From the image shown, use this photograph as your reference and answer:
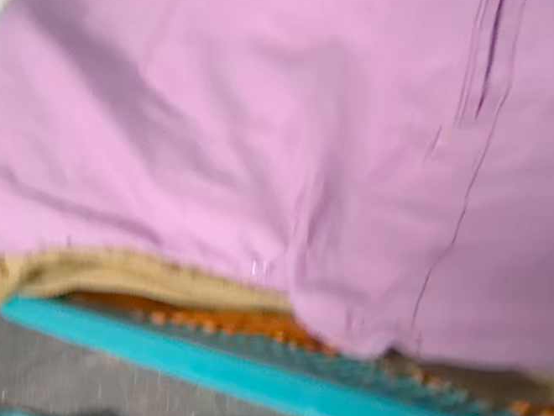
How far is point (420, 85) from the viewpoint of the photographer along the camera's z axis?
21.2cm

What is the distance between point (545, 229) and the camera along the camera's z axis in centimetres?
15.9

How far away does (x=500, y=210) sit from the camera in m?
0.172

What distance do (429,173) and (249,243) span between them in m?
0.074

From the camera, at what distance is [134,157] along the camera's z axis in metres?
0.245

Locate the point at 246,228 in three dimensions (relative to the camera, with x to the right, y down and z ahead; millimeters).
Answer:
(-12, 8, 223)

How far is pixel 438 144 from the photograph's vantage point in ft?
0.650

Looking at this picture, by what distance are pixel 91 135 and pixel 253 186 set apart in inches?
3.23

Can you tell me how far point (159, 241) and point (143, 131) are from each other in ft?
0.151

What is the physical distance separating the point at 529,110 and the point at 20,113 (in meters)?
0.225

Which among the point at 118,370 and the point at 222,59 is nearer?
the point at 222,59

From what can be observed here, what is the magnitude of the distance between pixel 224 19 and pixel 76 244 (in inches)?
4.49

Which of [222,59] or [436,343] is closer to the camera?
[436,343]

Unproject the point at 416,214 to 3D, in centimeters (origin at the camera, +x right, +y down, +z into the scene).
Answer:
(4.8, 0.3, 19.2)

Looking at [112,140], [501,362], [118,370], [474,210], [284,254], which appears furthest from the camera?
[118,370]

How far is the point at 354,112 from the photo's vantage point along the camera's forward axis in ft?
0.721

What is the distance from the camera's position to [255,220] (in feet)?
0.727

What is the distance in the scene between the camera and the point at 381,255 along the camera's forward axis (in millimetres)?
194

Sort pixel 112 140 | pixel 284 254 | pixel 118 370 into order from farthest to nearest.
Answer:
pixel 118 370 > pixel 112 140 > pixel 284 254

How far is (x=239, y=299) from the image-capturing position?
9.66 inches

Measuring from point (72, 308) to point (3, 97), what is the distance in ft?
0.335

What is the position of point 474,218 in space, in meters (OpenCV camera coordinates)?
(0.063, 0.004, 0.177)

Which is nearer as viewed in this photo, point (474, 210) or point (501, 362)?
point (501, 362)
